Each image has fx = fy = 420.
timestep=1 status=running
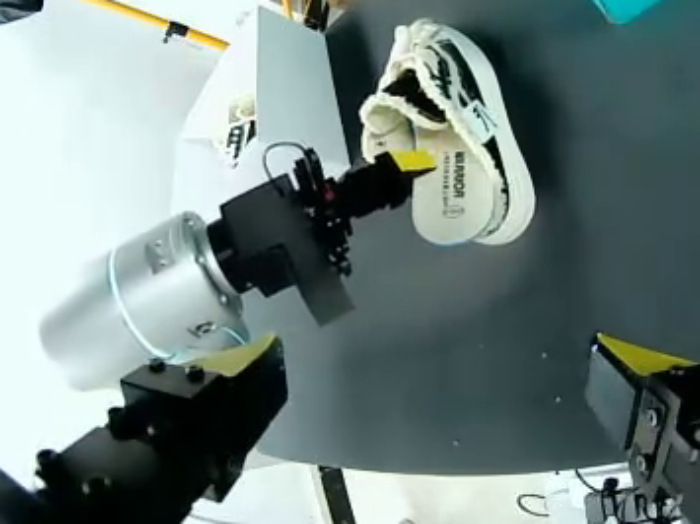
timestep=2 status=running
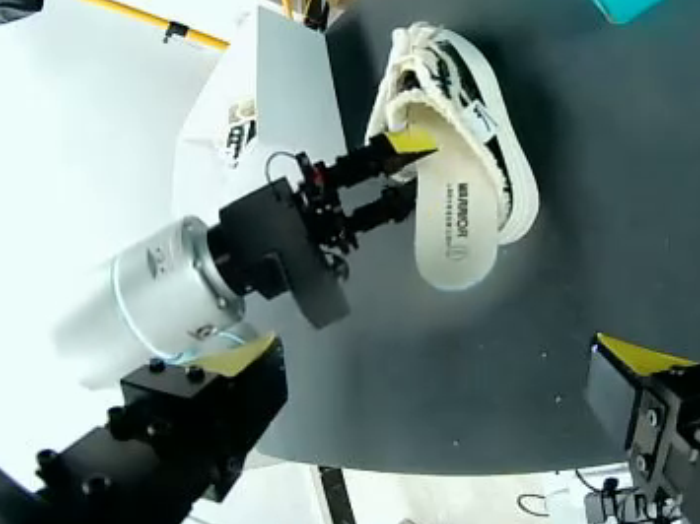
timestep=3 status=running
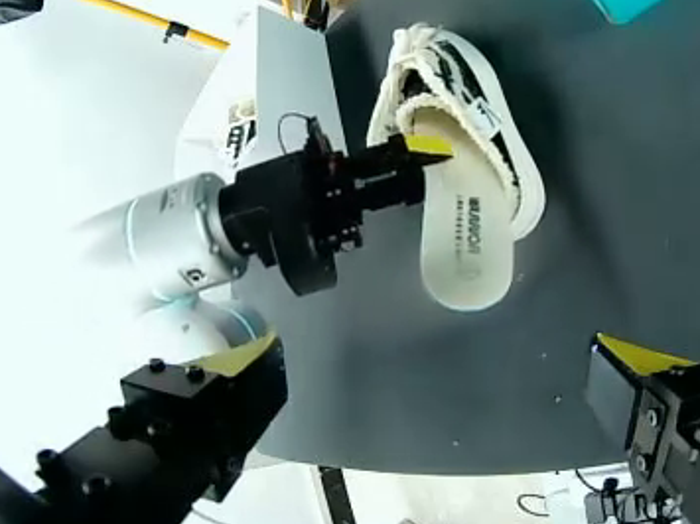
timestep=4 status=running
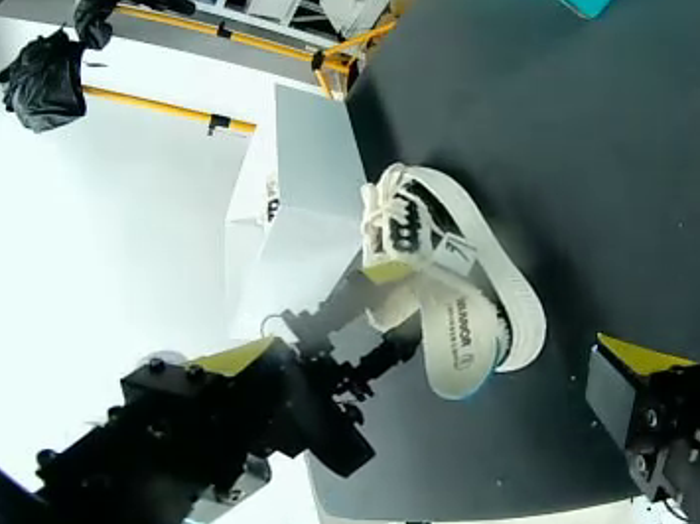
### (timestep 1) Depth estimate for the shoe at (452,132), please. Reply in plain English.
Estimated at 331 millimetres.

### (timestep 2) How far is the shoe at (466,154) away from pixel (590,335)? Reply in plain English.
Around 179 millimetres.

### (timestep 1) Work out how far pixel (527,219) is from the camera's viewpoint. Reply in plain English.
Looks like 322 millimetres.

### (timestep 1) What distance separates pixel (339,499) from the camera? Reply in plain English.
1747 millimetres, roughly.

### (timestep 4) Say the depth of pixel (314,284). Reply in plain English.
656 millimetres from the camera.

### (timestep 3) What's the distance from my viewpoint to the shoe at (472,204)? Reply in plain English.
It's 299 millimetres away.

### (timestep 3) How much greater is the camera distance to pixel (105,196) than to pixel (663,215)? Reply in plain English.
Around 1224 millimetres deeper.

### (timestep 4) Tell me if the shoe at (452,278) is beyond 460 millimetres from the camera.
No.

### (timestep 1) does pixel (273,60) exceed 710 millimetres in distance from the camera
No.

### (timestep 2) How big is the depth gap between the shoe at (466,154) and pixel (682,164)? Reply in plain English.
Close to 89 millimetres.

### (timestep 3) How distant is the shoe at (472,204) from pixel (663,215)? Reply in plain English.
roughly 149 millimetres

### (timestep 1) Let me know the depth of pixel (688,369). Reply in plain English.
Around 62 millimetres.

